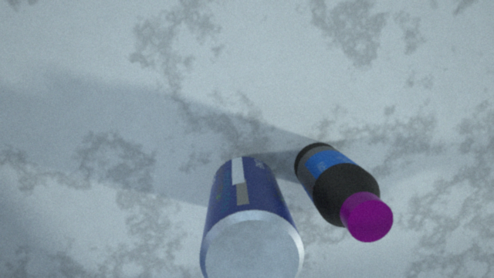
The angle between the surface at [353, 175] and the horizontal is 63°.
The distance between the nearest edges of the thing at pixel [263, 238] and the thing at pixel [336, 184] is 2.1 centimeters.
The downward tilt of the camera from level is 77°.
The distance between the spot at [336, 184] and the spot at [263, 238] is 6.9 centimeters.
